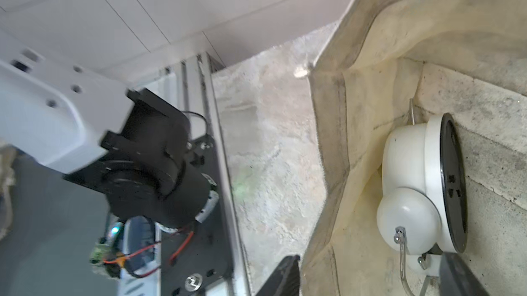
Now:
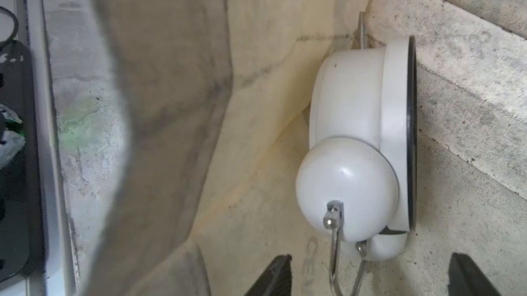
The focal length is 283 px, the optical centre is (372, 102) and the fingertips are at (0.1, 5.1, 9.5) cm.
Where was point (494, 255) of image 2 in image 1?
out of view
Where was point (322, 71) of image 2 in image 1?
[387, 144]
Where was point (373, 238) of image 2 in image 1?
[430, 256]
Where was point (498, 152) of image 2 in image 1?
out of view
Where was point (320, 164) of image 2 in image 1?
[390, 204]
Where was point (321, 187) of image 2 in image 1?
[391, 219]
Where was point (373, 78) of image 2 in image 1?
[419, 147]
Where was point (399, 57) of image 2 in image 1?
[434, 132]
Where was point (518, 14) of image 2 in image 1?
out of view
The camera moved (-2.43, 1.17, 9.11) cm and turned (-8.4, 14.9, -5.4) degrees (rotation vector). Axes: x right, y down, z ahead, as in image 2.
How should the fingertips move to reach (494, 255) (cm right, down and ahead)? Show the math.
In image 1: out of view, so can't triangulate
Estimated depth ≈ 20.2 cm
Right of the camera ≈ 8.7 cm
Down from the camera ≈ 10.1 cm
Offset = (right, down, depth) − fingertips = (8.7, 10.1, 20.2) − (0.1, 5.1, 9.5) = (8.6, 5.0, 10.7) cm
Would closing now pinch that exact spot? no
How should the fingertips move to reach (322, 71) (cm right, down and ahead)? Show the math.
In image 1: (387, 144)
Lens distortion: small, but non-square pixels can throw off triangulation
Estimated depth ≈ 15.4 cm
Right of the camera = (x − centre x) × depth ÷ focal length = (322 − 372) × 15.4 ÷ 283 = -2.7 cm
Down from the camera = (y − centre y) × depth ÷ focal length = (71 − 102) × 15.4 ÷ 283 = -1.7 cm
Offset = (right, down, depth) − fingertips = (-2.7, -1.7, 15.4) − (0.1, 5.1, 9.5) = (-2.8, -6.8, 5.9) cm
Would closing now pinch that exact spot? no
